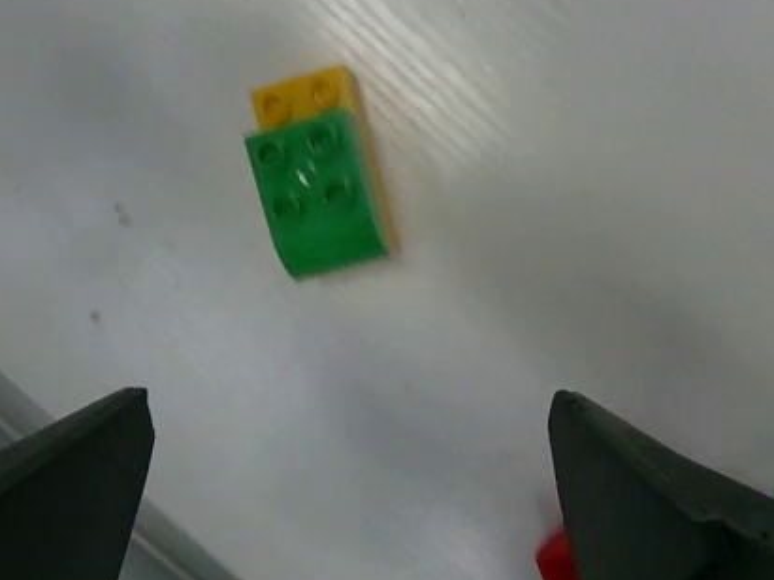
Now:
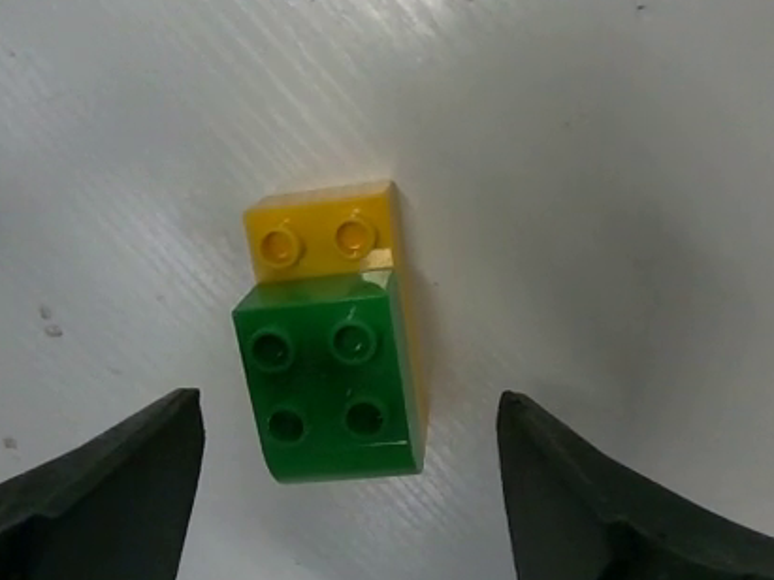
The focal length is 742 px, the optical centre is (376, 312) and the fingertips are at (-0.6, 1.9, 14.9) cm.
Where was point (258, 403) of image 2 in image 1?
[263, 192]
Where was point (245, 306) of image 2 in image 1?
[252, 136]
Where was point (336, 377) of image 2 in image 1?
[314, 168]
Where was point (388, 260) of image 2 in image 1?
[346, 107]
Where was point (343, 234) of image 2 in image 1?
[316, 91]
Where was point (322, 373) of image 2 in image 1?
[305, 166]
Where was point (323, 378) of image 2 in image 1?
[306, 170]
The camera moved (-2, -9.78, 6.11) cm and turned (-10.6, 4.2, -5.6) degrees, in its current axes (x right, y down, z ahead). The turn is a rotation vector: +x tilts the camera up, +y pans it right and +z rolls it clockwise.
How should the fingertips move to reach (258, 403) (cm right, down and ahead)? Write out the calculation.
Same point in image 1: (263, 192)
Lens distortion: small
Without the rotation = (263, 192) rotated by (10.6, -4.2, 5.6) degrees = (219, 28)
Shift in y = 28 - 403 = -375 px
Pixels from centre = 28 - 312 = -284 px
Depth = (focal length · move down - pixels from centre · move ahead) / shift = (742 · (-9.78) - (-284) · 6.11) / (-375) = (-7256.76 - (-1735.24)) / (-375) = -5521.52 / (-375) = 14.7 cm
Right of the camera = (x - centre x) · depth / focal length = (258 - 376) · 14.7 / 742 = -2.3 cm
Down from the camera = (y - centre y) · depth / focal length = (403 - 312) · 14.7 / 742 = 1.8 cm
From the fingertips = (right, down, depth) - fingertips = (-2.3, 1.8, 14.7) - (-0.6, 1.9, 14.9) = (-1.7, -0.1, -0.2) cm
Between the fingers? yes
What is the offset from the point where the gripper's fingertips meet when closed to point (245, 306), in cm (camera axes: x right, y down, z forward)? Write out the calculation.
Same point in image 1: (252, 136)
Lens distortion: small
Without the rotation = (252, 136) rotated by (10.6, -4.2, 5.6) degrees = (211, -37)
Shift in y = -37 - 306 = -343 px
Pixels from centre = -37 - 312 = -349 px
Depth = (focal length · move down - pixels from centre · move ahead) / shift = (742 · (-9.78) - (-349) · 6.11) / (-343) = (-7256.76 - (-2132.39)) / (-343) = -5124.37 / (-343) = 14.9 cm
Right of the camera = (x - centre x) · depth / focal length = (245 - 376) · 14.9 / 742 = -2.6 cm
Down from the camera = (y - centre y) · depth / focal length = (306 - 312) · 14.9 / 742 = -0.1 cm
From the fingertips = (right, down, depth) - fingertips = (-2.6, -0.1, 14.9) - (-0.6, 1.9, 14.9) = (-2.0, -2.0, 0.0) cm
Between the fingers? no
